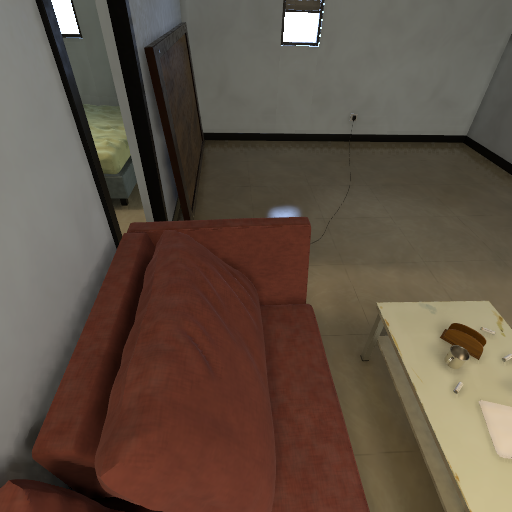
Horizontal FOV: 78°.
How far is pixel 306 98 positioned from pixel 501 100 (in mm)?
2193

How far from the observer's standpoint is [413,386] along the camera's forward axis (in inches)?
43.81

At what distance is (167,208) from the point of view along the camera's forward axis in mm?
2286

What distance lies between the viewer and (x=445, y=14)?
3.318 m

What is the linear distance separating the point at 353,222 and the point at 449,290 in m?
0.895

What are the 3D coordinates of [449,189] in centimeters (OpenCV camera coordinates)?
(193.1, -66.3, 316.0)

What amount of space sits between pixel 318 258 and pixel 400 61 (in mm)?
2825

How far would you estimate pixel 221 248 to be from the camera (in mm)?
1270

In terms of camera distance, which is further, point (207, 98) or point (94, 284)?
point (207, 98)

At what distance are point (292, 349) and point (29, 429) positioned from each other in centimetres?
80.6

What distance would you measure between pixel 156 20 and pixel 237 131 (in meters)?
1.945

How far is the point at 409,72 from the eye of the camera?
3.651 m

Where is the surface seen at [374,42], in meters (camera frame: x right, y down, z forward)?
(1.291, -2.325, 3.449)

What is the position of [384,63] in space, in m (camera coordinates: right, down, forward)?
(1.453, -2.177, 3.582)

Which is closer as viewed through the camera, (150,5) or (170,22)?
(150,5)

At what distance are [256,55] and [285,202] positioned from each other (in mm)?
1835

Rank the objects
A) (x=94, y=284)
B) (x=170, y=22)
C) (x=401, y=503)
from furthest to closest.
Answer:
(x=170, y=22) → (x=401, y=503) → (x=94, y=284)

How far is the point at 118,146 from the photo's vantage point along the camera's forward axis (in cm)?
257.5

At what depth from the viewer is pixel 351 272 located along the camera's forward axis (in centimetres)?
217.3

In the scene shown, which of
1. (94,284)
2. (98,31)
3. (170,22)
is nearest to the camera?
(94,284)

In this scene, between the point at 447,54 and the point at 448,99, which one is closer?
the point at 447,54

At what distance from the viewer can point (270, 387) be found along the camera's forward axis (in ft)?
3.527

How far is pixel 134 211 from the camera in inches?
106.28
